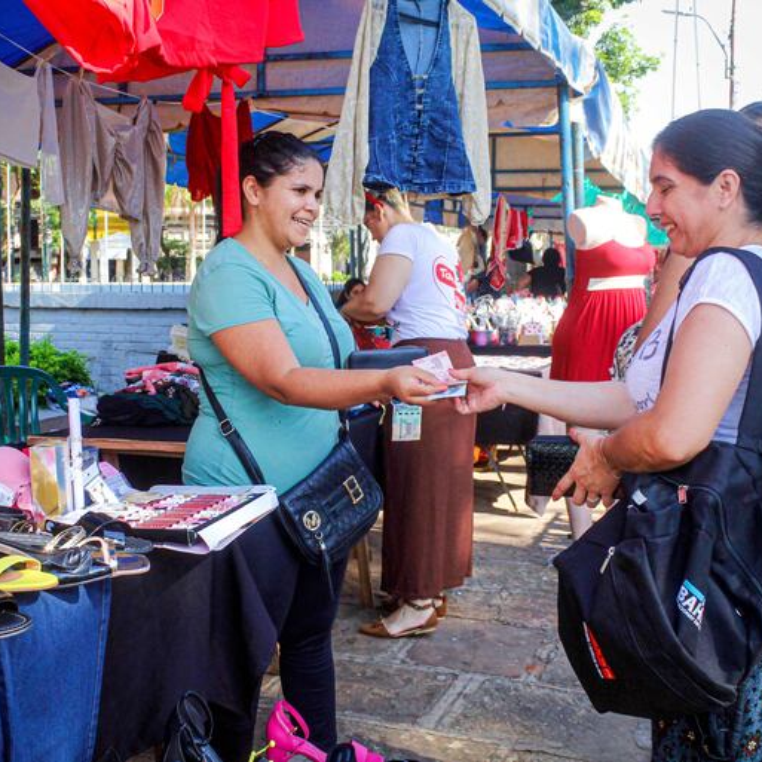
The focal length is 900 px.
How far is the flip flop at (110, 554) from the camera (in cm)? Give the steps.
Edge pixels: (80, 544), (148, 572)
True span ≈ 16.3 cm
Apparent span = √((148 − 80)² + (572 − 544)²) = 74 px
Depth = focal length × true span / apparent span = 900 × 16.3 / 74 = 198.2 cm
